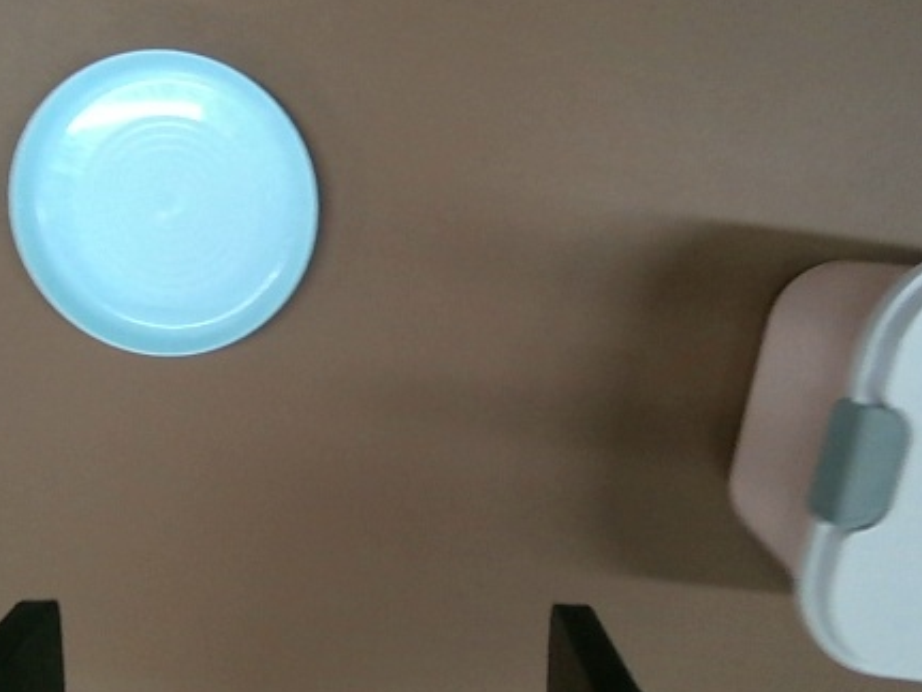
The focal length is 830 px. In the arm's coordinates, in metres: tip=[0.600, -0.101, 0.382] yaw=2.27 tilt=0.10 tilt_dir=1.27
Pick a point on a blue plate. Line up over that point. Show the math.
Blue plate: pixel (163, 199)
Spot straight below the gripper: (307, 331)
Offset right in the image ≈ -0.088 m
Offset up in the image ≈ 0.087 m
Image right, in the arm's axes = (cos(yaw), sin(yaw)) = (cos(2.27), sin(2.27)) = (-0.644, 0.765)
Image up, in the arm's axes = (-sin(yaw), cos(yaw)) = (-0.765, -0.644)
Move = offset right × image right + offset up × image up = -0.088 × (-0.644, 0.765) + 0.087 × (-0.765, -0.644) = (-0.010, -0.123) m
Target = tip + move = (0.600, -0.101) + (-0.010, -0.123) = (0.590, -0.224) m
Length of the move = √((-0.010)² + (-0.123)²) = 0.123 m
Already lined up (within 0.02 m)? 0.123 ≥ 0.02, so no
